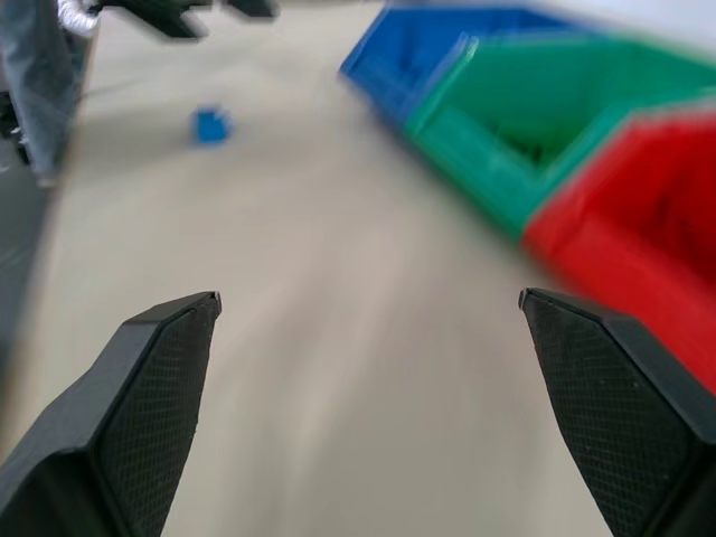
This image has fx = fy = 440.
Prompt: please estimate depth for the point at <697, 218>
No need to be exact. Use a full sentence.
Response: The point at <697, 218> is at a depth of 0.20 meters.

Prompt: Camera distance of the point at <484, 181>? No need to be exact. Use a full sentence.
Response: The distance from the camera to the point at <484, 181> comes out to 0.23 meters.

Prompt: Which has the larger depth value, the point at <555, 317> or the point at <432, 125>? Use a full sentence.
Response: Comparing the point at <432, 125> and the point at <555, 317>, the more distant object is the point at <432, 125>.

Prompt: How far off is the point at <697, 218> from the point at <432, 125>? No need to be exact. Use a full sentence.
Response: The estimated distance from the point at <697, 218> to the point at <432, 125> is 0.14 meters.

